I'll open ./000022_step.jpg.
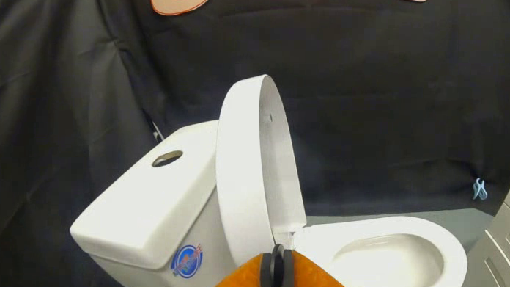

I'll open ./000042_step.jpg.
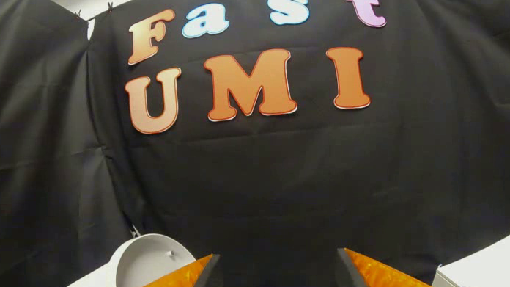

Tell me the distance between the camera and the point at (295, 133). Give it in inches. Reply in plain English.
The picture puts the point at (295, 133) at a depth of 40.2 inches.

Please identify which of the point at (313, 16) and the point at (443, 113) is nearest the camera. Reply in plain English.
When the point at (313, 16) and the point at (443, 113) are compared by distance to the camera, the closer is the point at (443, 113).

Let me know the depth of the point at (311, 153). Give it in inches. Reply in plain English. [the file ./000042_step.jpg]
Measured from the camera, the point at (311, 153) is 39.8 inches away.

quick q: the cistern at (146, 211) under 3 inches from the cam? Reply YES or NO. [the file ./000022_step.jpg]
NO

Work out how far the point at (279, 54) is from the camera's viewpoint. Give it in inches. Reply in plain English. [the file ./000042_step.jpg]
The distance between the lens and the point at (279, 54) is 41.0 inches.

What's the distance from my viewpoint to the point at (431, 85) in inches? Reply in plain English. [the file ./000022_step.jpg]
From the lens, the point at (431, 85) is about 31.0 inches away.

